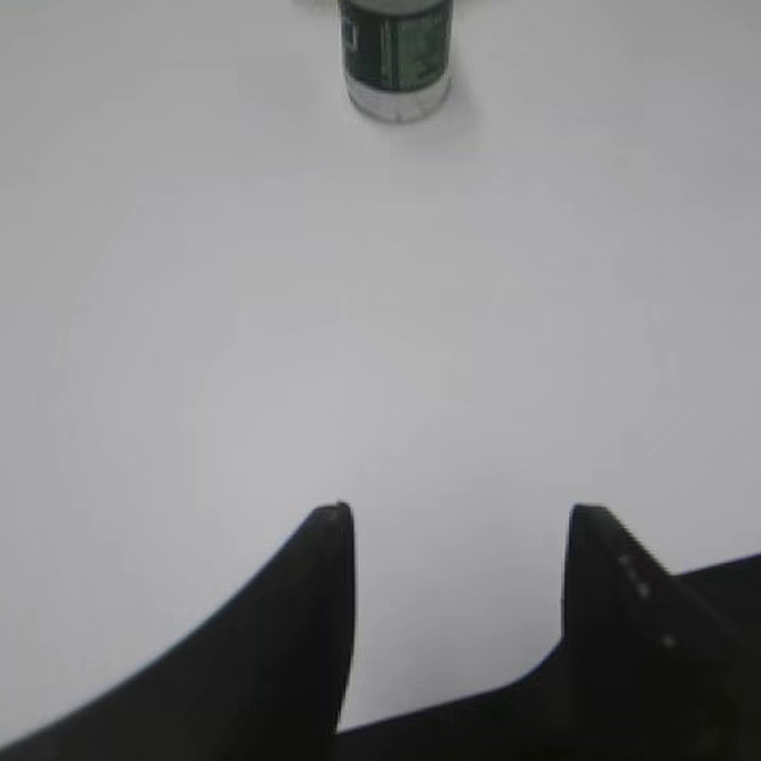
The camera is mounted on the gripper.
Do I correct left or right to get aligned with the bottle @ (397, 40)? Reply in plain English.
For the bottle @ (397, 40), it's left.

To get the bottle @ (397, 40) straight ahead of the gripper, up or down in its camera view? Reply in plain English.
The answer is up.

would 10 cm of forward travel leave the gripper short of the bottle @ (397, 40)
yes

